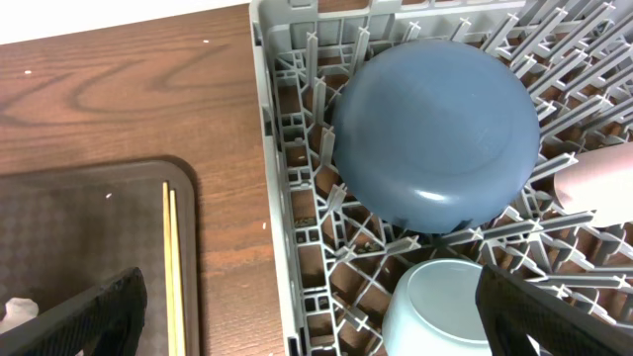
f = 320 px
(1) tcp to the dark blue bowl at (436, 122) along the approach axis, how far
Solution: 20.4 centimetres
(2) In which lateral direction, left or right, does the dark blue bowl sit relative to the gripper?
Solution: right
